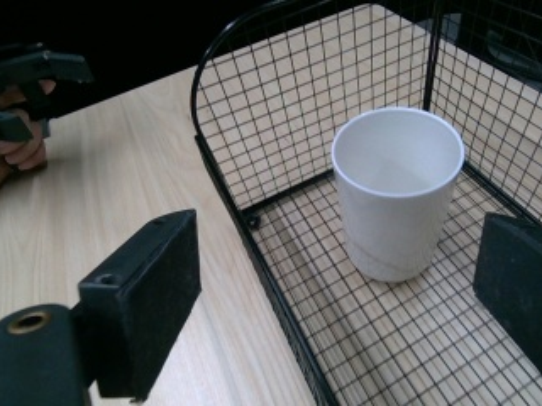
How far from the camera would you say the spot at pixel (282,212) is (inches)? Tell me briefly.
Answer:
12.8 inches or so.
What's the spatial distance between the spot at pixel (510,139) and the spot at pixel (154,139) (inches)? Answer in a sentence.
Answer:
It's about 14.6 inches.
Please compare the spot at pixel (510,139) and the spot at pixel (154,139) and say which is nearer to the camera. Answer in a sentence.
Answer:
That would be the spot at pixel (510,139).
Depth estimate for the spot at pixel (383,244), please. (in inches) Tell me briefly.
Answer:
Around 8.4 inches.
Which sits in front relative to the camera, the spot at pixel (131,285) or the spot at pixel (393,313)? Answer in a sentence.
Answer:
The nearer one is the spot at pixel (131,285).
